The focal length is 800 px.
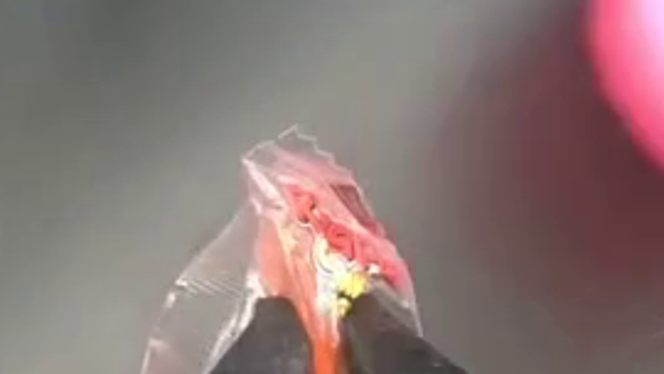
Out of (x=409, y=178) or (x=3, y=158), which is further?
(x=409, y=178)

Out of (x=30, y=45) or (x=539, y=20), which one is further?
(x=539, y=20)

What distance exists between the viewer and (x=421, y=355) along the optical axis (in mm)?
86

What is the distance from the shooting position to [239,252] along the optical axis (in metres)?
0.19

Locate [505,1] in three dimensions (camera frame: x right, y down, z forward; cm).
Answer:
(4.6, -5.1, 22.9)

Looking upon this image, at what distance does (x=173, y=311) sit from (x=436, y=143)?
0.260ft

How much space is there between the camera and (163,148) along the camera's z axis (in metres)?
0.19

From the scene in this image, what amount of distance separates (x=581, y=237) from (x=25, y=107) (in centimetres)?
14.2

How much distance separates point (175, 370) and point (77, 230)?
4.0cm

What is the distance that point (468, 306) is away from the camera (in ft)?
0.64

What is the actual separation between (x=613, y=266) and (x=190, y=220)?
4.11 inches

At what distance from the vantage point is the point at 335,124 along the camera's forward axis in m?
0.20

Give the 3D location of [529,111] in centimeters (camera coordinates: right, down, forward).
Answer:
(5.0, -1.9, 21.8)

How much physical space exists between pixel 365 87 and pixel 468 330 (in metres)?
0.07

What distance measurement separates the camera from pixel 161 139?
0.635 feet

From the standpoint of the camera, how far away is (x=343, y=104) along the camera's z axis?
20.8 cm

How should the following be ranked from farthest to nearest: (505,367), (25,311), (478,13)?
(478,13) > (505,367) > (25,311)

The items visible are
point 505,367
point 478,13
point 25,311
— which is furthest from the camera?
point 478,13

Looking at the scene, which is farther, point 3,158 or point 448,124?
point 448,124

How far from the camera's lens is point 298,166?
0.653ft

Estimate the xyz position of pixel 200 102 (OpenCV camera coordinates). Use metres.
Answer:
(-0.034, -0.021, 0.199)

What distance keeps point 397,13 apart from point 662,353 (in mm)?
107

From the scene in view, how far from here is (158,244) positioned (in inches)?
7.26
